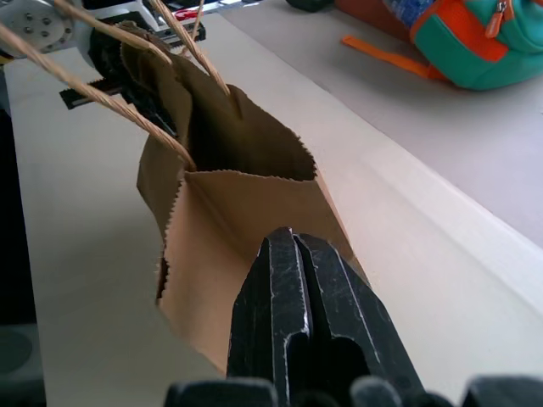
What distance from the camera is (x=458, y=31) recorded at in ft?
1.31

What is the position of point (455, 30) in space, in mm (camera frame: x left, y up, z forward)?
(-230, 211, 402)

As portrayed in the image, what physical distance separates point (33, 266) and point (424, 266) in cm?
33.1

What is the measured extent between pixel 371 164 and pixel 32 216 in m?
0.35

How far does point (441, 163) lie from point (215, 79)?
11.68 inches

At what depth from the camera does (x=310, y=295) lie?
0.07 meters

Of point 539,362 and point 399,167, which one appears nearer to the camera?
point 539,362

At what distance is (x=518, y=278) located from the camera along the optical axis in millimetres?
261

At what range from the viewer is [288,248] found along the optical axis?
0.08 meters

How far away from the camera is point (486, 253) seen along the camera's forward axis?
0.28 metres

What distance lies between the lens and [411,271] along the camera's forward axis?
269 mm

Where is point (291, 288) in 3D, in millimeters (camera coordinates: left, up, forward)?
(-5, -16, 65)

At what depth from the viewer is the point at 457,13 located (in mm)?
400

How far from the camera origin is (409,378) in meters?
0.06

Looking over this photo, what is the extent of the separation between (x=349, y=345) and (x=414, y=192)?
0.979 feet

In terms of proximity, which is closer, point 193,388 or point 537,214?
point 193,388

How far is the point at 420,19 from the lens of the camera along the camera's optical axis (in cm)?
43.1

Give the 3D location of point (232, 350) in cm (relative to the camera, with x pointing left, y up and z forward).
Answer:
(0.6, -2.6, 5.8)

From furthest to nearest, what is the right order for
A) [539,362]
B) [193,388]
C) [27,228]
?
[27,228] > [539,362] > [193,388]

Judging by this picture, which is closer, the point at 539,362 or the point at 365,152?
the point at 539,362

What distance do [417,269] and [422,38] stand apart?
0.33m

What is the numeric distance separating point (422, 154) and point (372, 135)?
2.31 inches

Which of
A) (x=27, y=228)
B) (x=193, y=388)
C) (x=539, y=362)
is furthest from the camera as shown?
(x=27, y=228)
